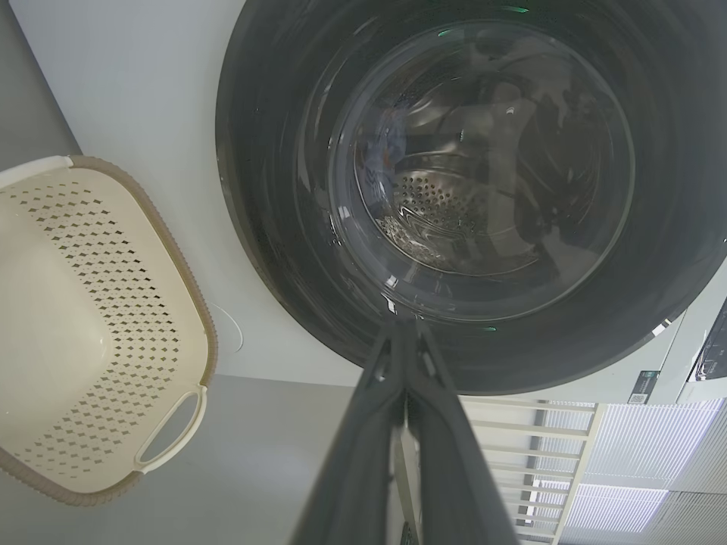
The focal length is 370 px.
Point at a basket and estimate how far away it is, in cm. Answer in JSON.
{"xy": [73, 339], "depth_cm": 39.8}
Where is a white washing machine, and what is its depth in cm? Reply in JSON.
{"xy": [403, 101], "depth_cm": 32.8}
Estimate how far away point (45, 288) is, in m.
0.370
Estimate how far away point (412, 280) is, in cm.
42.1
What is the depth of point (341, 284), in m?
0.379
